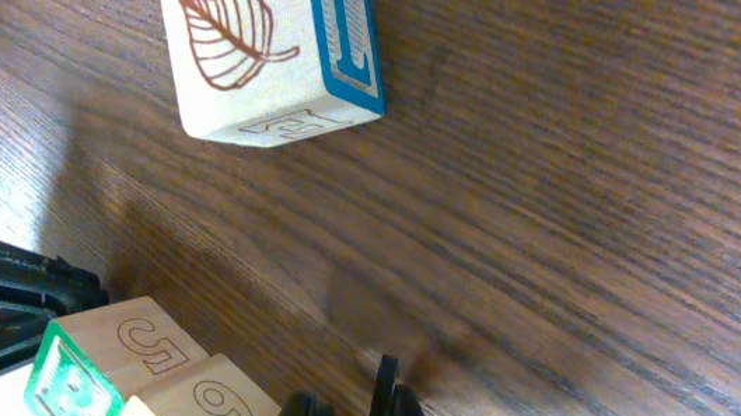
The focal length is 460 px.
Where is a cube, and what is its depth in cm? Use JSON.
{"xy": [275, 60], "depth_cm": 7.8}
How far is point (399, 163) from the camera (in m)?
0.102
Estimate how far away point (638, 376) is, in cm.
8.6
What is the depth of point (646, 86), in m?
0.081
